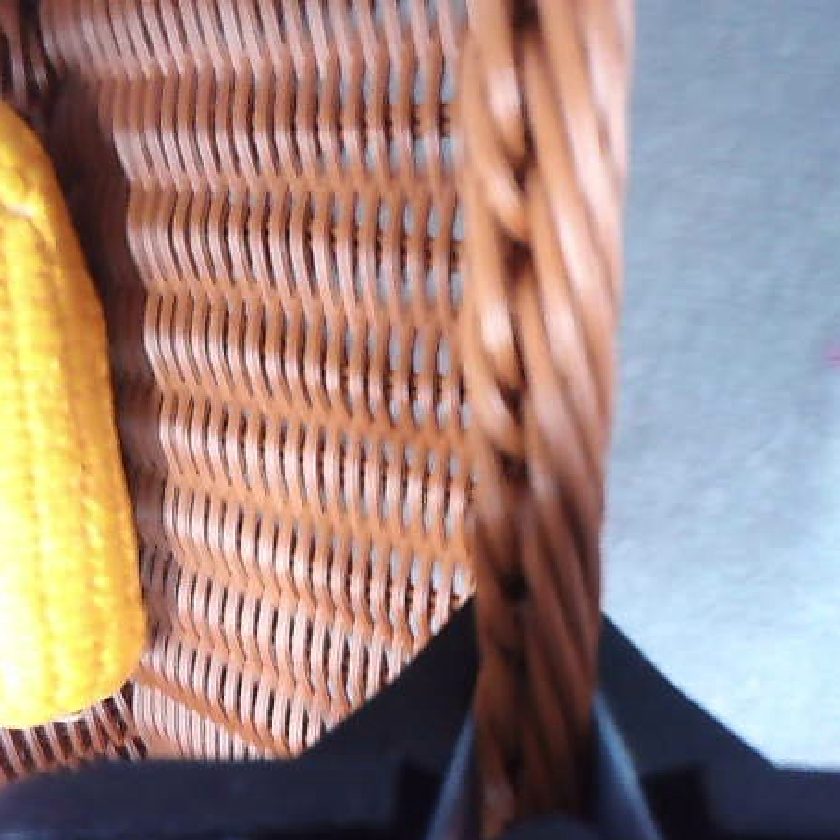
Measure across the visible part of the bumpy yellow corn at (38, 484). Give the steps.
Physical size ≈ 13.6 cm
Opposite edges: (38, 145), (38, 722)
Apparent size = 722 - 145 = 577 px
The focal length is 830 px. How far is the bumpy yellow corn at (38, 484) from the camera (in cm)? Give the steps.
Distance from the camera = focal length * physical size / apparent size = 830 * 13.6 / 577 = 19.6 cm
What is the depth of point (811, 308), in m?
0.293
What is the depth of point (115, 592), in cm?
20.6
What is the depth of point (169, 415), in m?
0.202
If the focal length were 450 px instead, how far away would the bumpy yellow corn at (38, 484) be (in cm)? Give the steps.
Distance from the camera = focal length * physical size / apparent size = 450 * 13.6 / 577 = 10.6 cm
